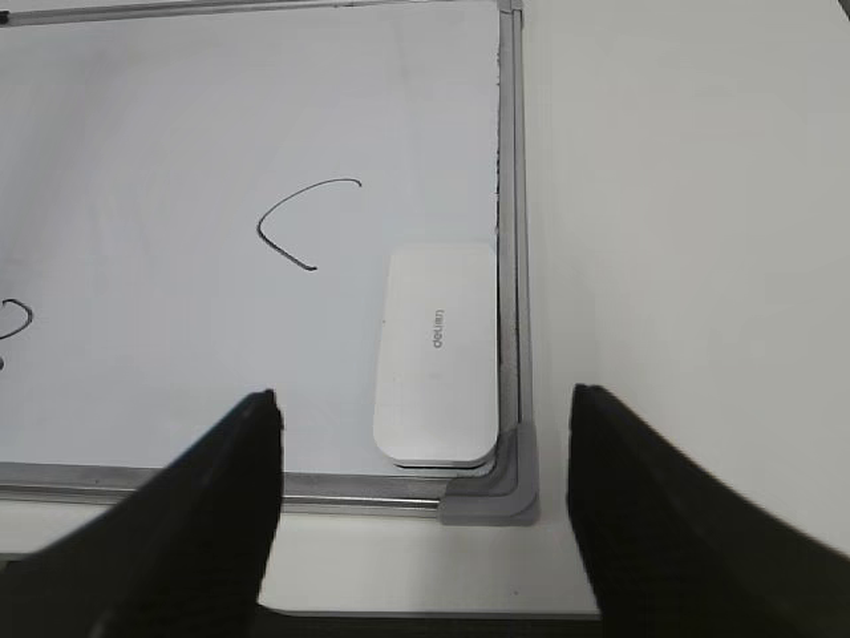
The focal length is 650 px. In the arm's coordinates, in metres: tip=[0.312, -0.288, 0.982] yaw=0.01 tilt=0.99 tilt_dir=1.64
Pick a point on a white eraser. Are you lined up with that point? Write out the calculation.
White eraser: at (438, 359)
Where the gripper would land if it went straight down: (453, 597)
Gap right in the image ~ -0.003 m
Gap up in the image ~ 0.117 m
Image right, in the arm's axes = (cos(yaw), sin(yaw)) = (cos(0.01), sin(0.01)) = (1.000, 0.010)
Image up, in the arm's axes = (-sin(yaw), cos(yaw)) = (-0.010, 1.000)
Move = gap right * image right + gap up * image up = -0.003 * (1.000, 0.010) + 0.117 * (-0.010, 1.000) = (-0.004, 0.117) m
Target = tip + move = (0.312, -0.288) + (-0.004, 0.117) = (0.308, -0.171) m
Distance to move = sqrt((-0.004)**2 + 0.117**2) = 0.117 m
Lined up (within 0.02 m)? 0.117 >= 0.02, so no
